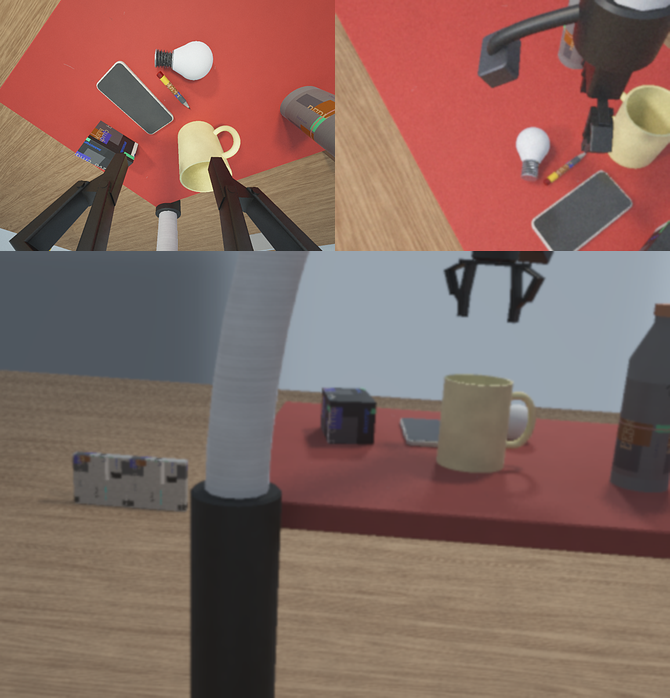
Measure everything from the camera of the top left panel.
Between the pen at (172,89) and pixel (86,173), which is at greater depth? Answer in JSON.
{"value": "pixel (86,173)"}
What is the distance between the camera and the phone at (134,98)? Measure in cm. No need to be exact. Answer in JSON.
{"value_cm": 26}
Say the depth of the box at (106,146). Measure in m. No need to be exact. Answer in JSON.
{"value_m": 0.27}
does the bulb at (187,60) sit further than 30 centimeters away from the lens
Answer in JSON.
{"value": false}
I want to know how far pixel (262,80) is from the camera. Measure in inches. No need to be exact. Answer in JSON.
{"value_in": 10}
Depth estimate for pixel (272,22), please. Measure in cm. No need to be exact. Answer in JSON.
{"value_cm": 20}
